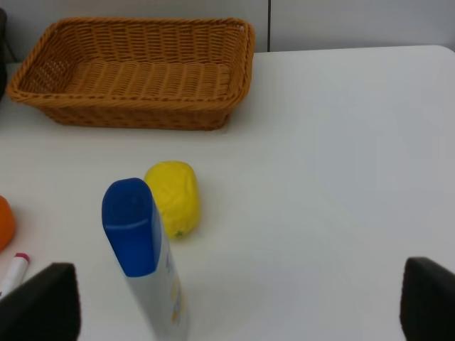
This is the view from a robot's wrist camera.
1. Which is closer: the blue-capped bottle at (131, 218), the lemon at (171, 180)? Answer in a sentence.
The blue-capped bottle is closer.
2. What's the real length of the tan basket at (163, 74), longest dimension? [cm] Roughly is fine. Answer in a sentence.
That's around 30 cm.
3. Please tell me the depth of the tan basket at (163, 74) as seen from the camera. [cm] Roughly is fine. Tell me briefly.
Around 64 cm.
